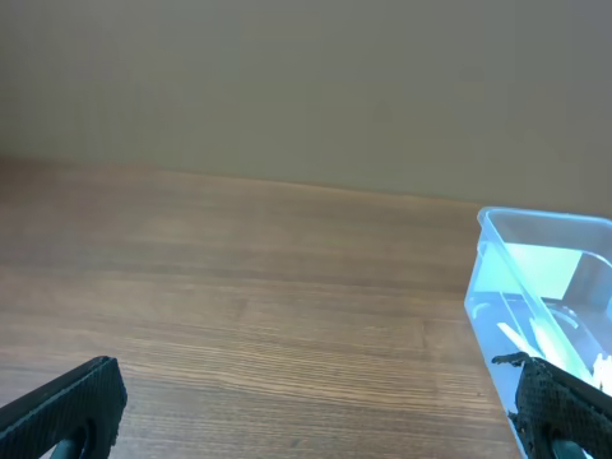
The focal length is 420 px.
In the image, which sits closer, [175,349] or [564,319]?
[175,349]

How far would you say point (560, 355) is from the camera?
0.228 meters

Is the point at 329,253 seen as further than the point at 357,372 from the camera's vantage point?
Yes

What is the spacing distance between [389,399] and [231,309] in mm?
156

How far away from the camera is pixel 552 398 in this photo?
7.9 centimetres

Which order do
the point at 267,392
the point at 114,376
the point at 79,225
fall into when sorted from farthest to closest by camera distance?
the point at 79,225
the point at 267,392
the point at 114,376

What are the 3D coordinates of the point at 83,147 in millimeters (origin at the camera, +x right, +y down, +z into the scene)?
(-338, -125, 641)

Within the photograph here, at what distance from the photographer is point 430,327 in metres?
0.369

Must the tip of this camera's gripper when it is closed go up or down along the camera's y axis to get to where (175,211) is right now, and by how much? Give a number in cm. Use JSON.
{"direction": "up", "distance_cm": 5.7}

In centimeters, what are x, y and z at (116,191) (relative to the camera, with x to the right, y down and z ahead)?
(-24.9, -5.0, 55.5)

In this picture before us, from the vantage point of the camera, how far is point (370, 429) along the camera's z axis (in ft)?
0.913

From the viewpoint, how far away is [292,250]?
46.1 cm

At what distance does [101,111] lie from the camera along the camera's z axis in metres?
0.609

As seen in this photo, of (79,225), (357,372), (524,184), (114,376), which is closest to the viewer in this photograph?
(114,376)

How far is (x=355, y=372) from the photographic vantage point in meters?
0.319

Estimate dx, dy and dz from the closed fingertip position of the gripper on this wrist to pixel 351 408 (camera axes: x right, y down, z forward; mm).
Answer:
(29, 93, 196)

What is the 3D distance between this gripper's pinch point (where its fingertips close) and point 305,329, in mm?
265

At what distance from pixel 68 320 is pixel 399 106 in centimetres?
45.8

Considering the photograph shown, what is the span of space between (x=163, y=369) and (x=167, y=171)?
377 millimetres

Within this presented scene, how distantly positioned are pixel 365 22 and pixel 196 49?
0.223 metres

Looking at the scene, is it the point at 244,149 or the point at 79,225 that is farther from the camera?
the point at 244,149

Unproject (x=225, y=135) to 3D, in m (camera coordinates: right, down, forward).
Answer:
(-0.117, -0.136, 0.608)

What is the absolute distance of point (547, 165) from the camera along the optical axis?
582 millimetres

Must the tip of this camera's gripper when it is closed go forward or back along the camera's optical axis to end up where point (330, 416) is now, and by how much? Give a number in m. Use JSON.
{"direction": "forward", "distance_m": 0.189}

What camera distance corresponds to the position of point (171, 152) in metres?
0.631

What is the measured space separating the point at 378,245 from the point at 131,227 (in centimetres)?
28.3

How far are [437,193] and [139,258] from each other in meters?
0.426
